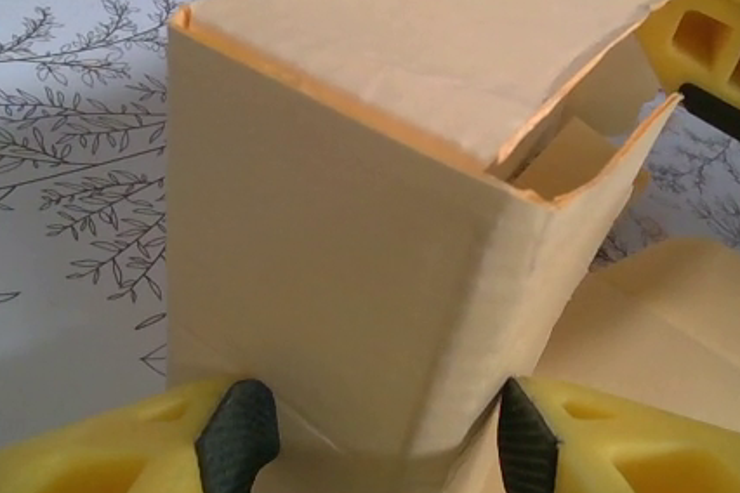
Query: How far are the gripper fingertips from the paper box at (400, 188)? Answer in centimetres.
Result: 4.2
